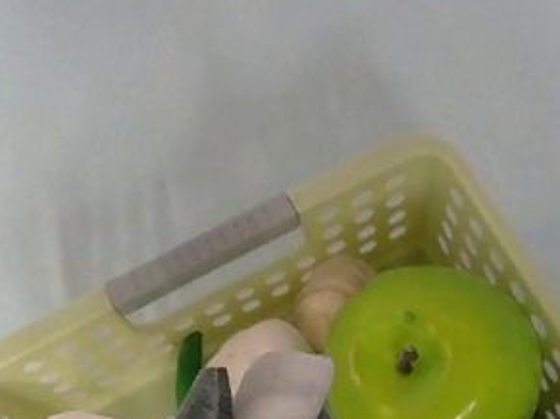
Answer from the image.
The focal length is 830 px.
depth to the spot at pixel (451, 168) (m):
0.323
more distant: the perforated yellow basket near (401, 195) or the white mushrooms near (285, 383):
perforated yellow basket
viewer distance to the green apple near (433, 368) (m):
0.278
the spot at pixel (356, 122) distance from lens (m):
0.433
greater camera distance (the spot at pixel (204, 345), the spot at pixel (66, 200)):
spot at pixel (66, 200)
